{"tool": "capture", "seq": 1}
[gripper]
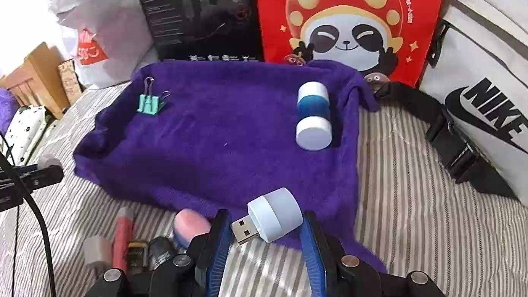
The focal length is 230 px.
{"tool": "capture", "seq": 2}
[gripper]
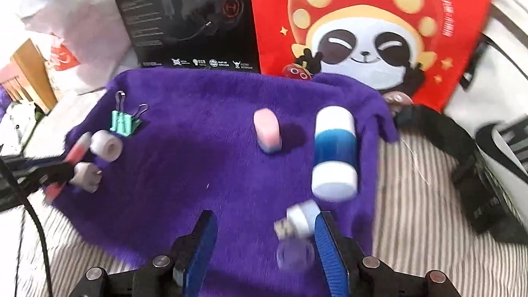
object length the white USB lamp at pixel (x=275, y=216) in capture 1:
4 cm.
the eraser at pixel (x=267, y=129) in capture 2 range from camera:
19 cm.
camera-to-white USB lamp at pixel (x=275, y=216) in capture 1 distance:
11 cm.
